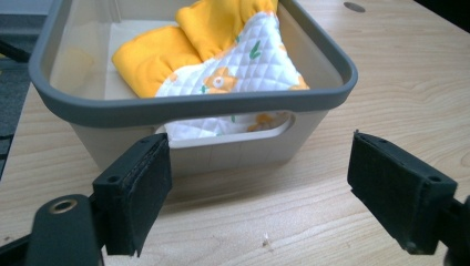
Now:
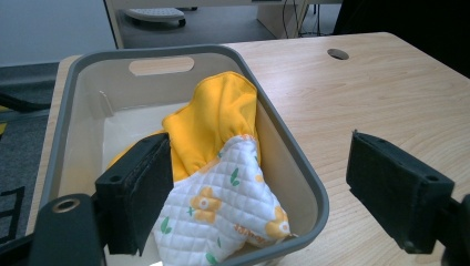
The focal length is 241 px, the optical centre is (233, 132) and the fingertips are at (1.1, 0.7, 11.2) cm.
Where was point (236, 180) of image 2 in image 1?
[257, 53]
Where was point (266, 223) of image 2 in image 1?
[289, 87]
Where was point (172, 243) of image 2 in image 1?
[181, 120]
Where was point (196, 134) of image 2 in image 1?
[213, 24]
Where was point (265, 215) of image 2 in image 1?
[288, 80]
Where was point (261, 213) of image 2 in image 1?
[283, 78]
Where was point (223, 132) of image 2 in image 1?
[244, 10]
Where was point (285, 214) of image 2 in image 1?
[306, 85]
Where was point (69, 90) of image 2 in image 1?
out of view
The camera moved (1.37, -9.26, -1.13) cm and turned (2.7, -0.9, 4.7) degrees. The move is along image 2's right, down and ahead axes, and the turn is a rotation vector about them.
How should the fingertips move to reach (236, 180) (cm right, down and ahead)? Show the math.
Match in image 1: (257, 53)
Lens distortion: small
Corrected for the turn = (257, 53) rotated by (-2.7, 0.9, -4.7) degrees = (254, 63)
Parallax in y = 63 - 180 = -117 px
Pixels from centre = 63 - 132 = -69 px
Depth = (focal length · move down - pixels from centre · move ahead) / parallax = (241 · (-9.26) - (-69) · (-1.13)) / (-117) = (-2231.66 - 77.97) / (-117) = -2309.63 / (-117) = 19.7 cm
Right of the camera = (x - centre x) · depth / focal length = (236 - 233) · 19.7 / 241 = 0.2 cm
Down from the camera = (y - centre y) · depth / focal length = (180 - 132) · 19.7 / 241 = 3.9 cm
Offset = (right, down, depth) - fingertips = (0.2, 3.9, 19.7) - (1.1, 0.7, 11.2) = (-0.9, 3.2, 8.5) cm
Would the fingertips close on that exact spot? no
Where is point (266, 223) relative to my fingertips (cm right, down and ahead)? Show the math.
Match in image 1: (289, 87)
Lens distortion: small
Corrected for the turn = (289, 87) rotated by (-2.7, 0.9, -4.7) degrees = (289, 94)
Parallax in y = 94 - 223 = -129 px
Pixels from centre = 94 - 132 = -38 px
Depth = (focal length · move down - pixels from centre · move ahead) / parallax = (241 · (-9.26) - (-38) · (-1.13)) / (-129) = (-2231.66 - 42.94) / (-129) = -2274.6 / (-129) = 17.6 cm
Right of the camera = (x - centre x) · depth / focal length = (266 - 233) · 17.6 / 241 = 2.4 cm
Down from the camera = (y - centre y) · depth / focal length = (223 - 132) · 17.6 / 241 = 6.6 cm
Offset = (right, down, depth) - fingertips = (2.4, 6.6, 17.6) - (1.1, 0.7, 11.2) = (1.3, 5.9, 6.4) cm
Would the fingertips close on that exact spot? no
